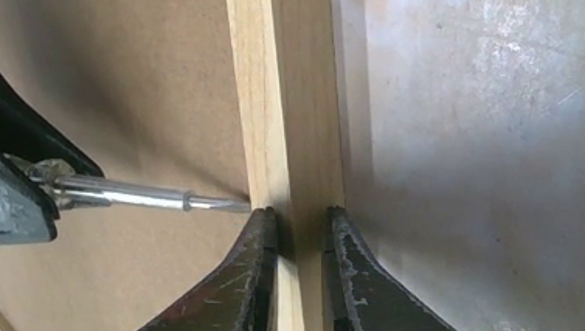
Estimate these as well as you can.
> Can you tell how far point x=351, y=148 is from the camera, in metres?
Depth: 0.143 m.
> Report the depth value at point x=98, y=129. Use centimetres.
Somewhere near 23.9 cm.
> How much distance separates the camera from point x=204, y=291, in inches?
Point x=204, y=291 sits about 3.8 in away.
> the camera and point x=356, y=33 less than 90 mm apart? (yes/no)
No
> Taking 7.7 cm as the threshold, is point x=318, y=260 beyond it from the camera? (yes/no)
Yes
